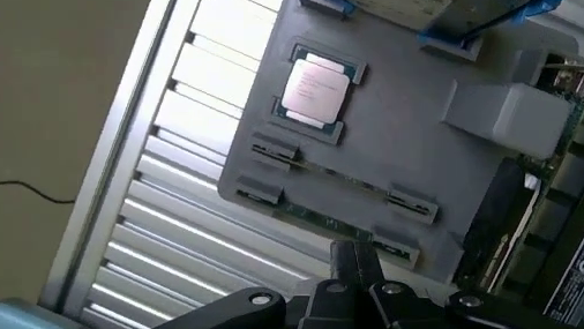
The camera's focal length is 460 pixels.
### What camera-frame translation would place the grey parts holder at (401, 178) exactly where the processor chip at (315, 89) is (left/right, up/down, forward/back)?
65 millimetres to the left, then 66 millimetres up, then 17 millimetres back.

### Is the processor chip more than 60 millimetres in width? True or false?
False.

